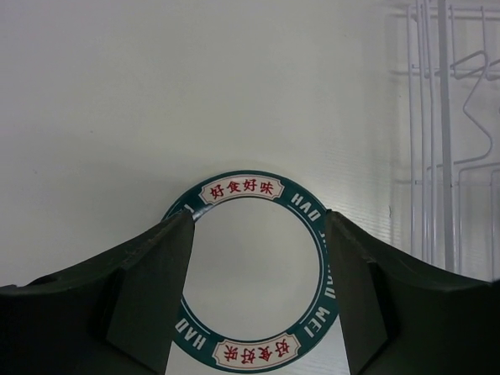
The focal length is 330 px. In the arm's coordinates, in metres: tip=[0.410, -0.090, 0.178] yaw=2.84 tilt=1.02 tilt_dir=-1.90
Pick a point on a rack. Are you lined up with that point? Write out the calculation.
Rack: pixel (473, 53)
Spot straight below the gripper: (256, 223)
Error right in the picture ~ 0.222 m
Error up in the picture ~ 0.169 m
Picture right, in the arm's axes = (cos(yaw), sin(yaw)) = (cos(2.84), sin(2.84)) = (-0.955, 0.297)
Picture up, in the arm's axes = (-sin(yaw), cos(yaw)) = (-0.297, -0.955)
Move = error right * picture right + error up * picture up = 0.222 * (-0.955, 0.297) + 0.169 * (-0.297, -0.955) = (-0.262, -0.095) m
Goal = tip + move = (0.410, -0.090) + (-0.262, -0.095) = (0.148, -0.185) m
Distance to move = sqrt((-0.262)**2 + (-0.095)**2) = 0.279 m
Lined up (within 0.02 m)? 0.279 >= 0.02, so no
